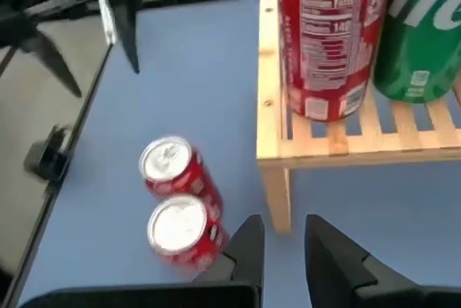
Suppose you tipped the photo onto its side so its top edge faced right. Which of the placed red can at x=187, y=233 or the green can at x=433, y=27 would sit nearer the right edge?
The green can

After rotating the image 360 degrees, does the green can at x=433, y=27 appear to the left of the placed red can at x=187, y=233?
No

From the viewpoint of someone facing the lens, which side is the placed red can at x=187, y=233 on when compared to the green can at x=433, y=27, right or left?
Right

